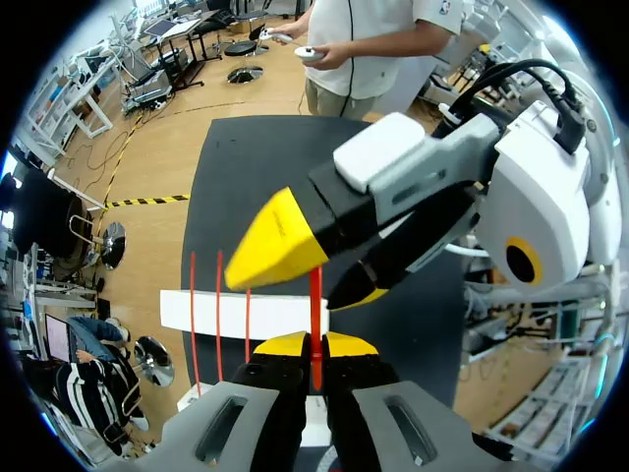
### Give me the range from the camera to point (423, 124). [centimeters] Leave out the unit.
161.3

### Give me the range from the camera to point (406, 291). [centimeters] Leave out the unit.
43.3

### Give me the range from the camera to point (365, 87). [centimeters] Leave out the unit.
52.1

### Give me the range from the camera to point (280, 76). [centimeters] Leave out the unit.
155.5

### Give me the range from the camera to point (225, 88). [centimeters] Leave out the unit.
144.5

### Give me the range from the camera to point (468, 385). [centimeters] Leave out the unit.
115.4

